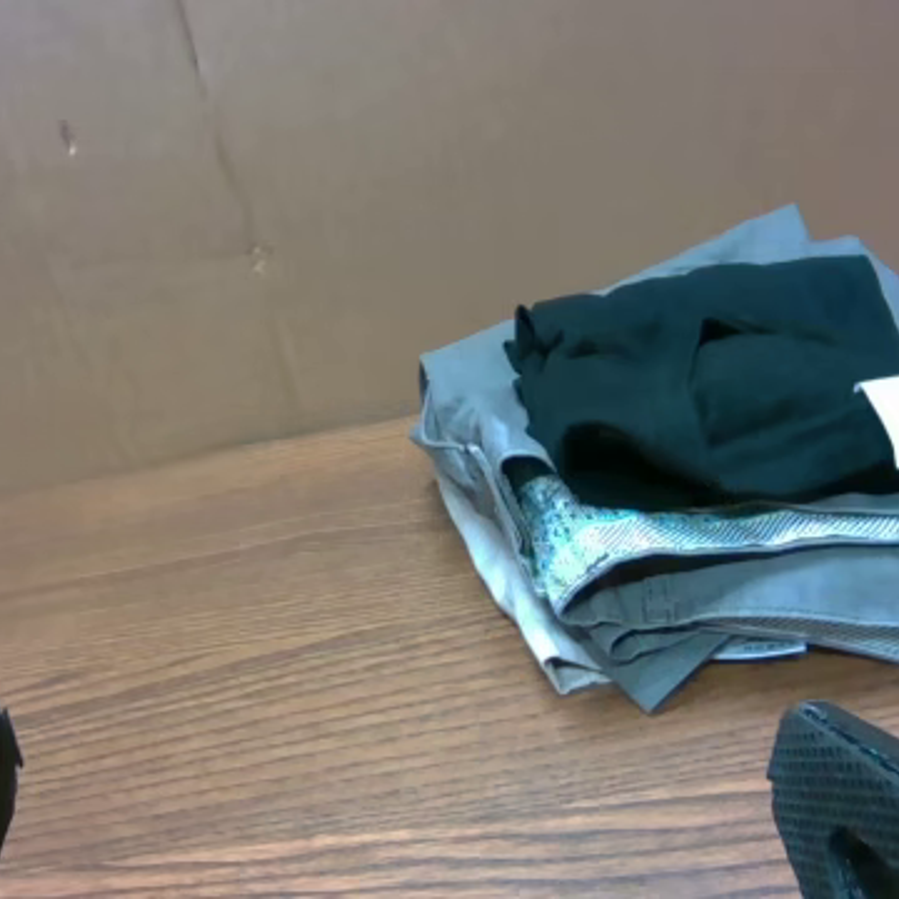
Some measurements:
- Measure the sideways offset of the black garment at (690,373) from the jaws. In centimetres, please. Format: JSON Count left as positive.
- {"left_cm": -12.5}
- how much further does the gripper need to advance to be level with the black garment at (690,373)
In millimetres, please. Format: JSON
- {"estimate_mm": 255}
